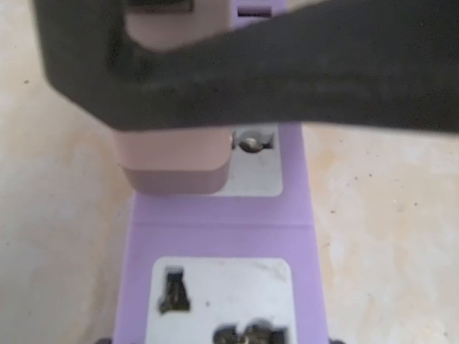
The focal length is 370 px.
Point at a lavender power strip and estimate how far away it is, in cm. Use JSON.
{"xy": [179, 226], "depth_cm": 8.9}
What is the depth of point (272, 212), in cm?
9.0
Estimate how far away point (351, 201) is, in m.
0.126
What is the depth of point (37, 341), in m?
0.102
